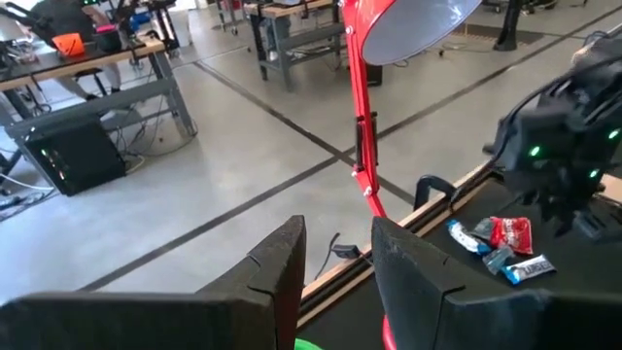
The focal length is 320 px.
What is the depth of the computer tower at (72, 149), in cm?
247.8
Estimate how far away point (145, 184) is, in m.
2.491
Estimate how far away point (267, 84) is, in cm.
389.4
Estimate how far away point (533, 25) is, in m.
4.467
